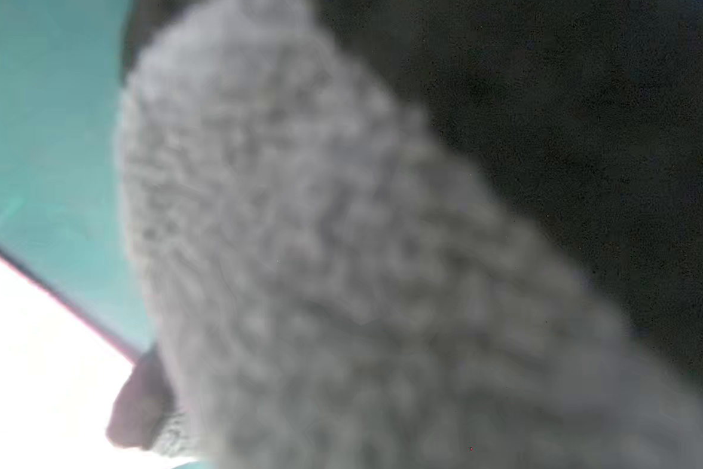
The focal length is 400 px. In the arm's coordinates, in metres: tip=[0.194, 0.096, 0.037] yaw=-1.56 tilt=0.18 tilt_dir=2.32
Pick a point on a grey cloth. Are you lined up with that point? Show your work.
Grey cloth: at (426, 398)
Where the gripper would land: (385, 309)
Offset right in the picture ~ 0.007 m
Offset up in the picture ~ 0.054 m (measured in the arm's xy plane; from this camera angle, the point appears below the landing spot)
Picture right, in the arm's axes = (cos(yaw), sin(yaw)) = (cos(-1.56), sin(-1.56)) = (0.011, -1.000)
Picture up, in the arm's axes = (-sin(yaw), cos(yaw)) = (1.000, 0.011)
Move = offset right * picture right + offset up * picture up = 0.007 * (0.011, -1.000) + 0.054 * (1.000, 0.011) = (0.054, -0.006) m
Goal = tip + move = (0.194, 0.096) + (0.054, -0.006) = (0.248, 0.090) m
Length of the move = sqrt(0.054**2 + (-0.006)**2) = 0.054 m
Lined up (within 0.02 m)? 0.054 >= 0.02, so no
